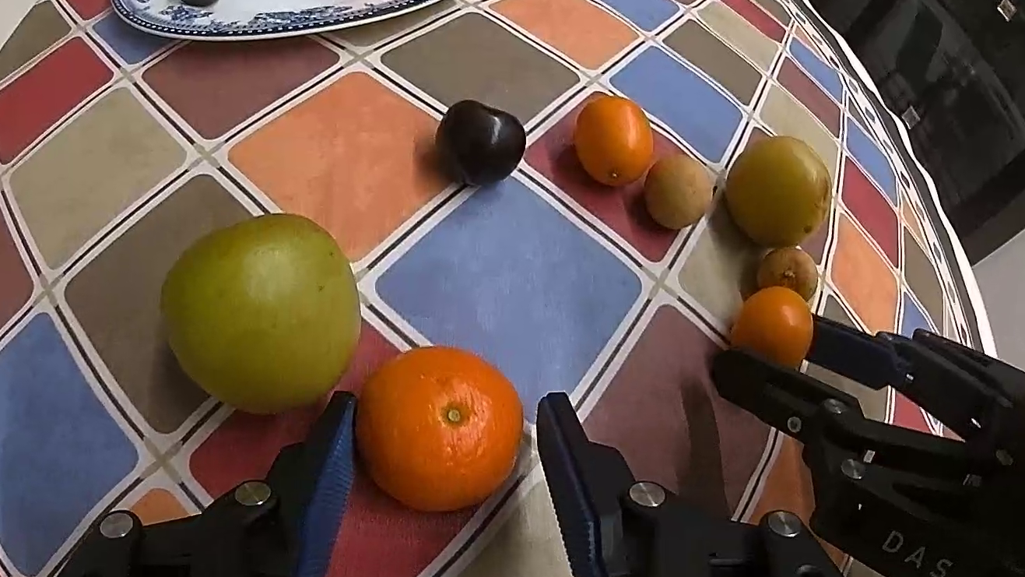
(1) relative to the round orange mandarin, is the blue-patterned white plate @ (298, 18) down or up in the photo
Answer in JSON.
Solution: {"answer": "up"}
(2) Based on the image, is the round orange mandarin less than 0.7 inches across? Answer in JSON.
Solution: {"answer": false}
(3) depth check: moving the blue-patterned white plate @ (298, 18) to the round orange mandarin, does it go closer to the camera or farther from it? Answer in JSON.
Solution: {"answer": "closer"}
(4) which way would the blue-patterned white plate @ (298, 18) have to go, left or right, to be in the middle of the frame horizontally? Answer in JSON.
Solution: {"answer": "right"}
